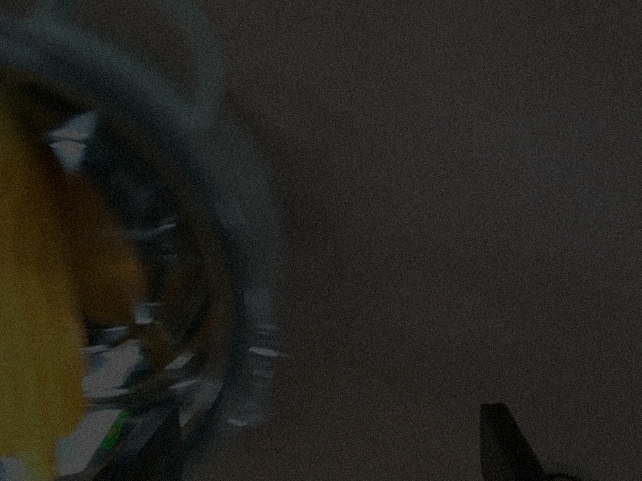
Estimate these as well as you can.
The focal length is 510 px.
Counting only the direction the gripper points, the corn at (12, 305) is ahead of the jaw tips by 0.093 metres.
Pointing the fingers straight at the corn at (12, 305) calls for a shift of 0.166 metres to the left and 0.010 metres up.
